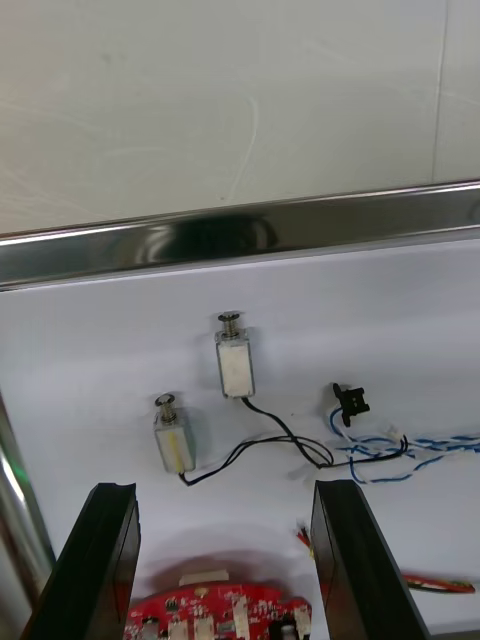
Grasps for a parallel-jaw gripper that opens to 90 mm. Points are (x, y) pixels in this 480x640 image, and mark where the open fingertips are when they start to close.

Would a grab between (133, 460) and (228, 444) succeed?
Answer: Yes

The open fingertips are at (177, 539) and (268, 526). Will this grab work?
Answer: No

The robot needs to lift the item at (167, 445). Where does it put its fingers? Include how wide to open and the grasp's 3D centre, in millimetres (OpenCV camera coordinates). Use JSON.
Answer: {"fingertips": [[132, 449], [224, 431]], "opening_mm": 35, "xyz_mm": [-19, 48, 145]}

